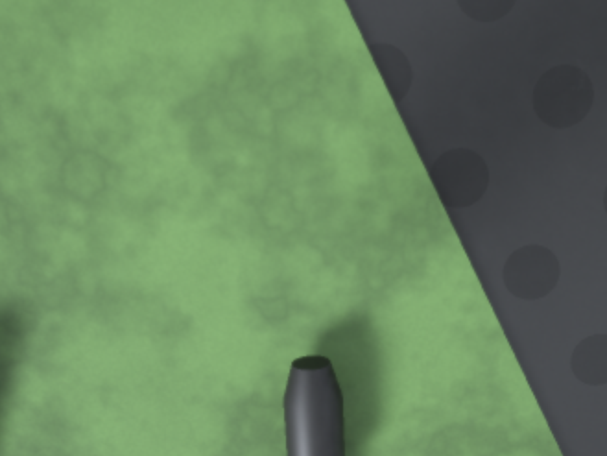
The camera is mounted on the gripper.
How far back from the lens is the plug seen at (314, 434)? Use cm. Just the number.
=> 14.1
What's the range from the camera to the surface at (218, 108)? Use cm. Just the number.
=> 14.0
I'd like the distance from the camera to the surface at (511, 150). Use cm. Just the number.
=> 14.0
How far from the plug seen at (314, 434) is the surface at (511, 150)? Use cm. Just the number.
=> 6.2
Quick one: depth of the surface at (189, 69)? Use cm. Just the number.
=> 13.9
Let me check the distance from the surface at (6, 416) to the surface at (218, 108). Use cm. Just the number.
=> 7.3
